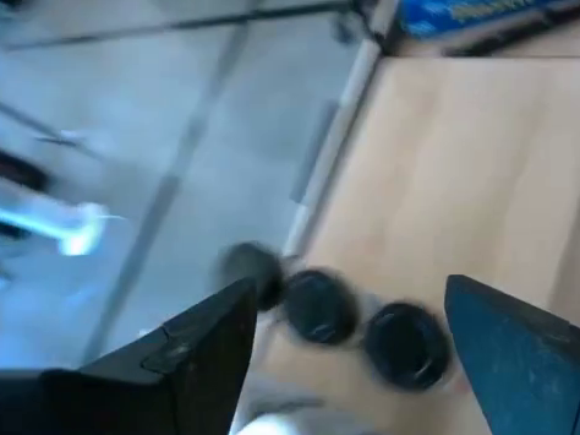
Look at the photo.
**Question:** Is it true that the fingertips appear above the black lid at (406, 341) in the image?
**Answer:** Yes.

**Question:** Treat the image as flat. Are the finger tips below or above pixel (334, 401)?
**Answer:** Above.

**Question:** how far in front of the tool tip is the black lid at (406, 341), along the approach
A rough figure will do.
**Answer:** 6 cm.

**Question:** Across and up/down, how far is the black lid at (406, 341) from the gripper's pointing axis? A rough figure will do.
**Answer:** 3 cm to the right, 6 cm down.

